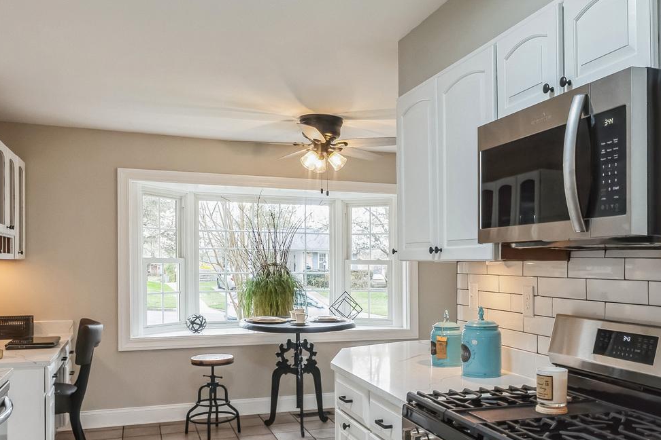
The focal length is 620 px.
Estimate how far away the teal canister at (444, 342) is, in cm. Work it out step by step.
Edges: (446, 309), (447, 367)
True span ~ 25.8 cm
Span in pixels = sqrt((447 - 446)**2 + (367 - 309)**2) = 58 px
Depth = focal length * true span / span in pixels = 620 * 25.8 / 58 = 275.8 cm
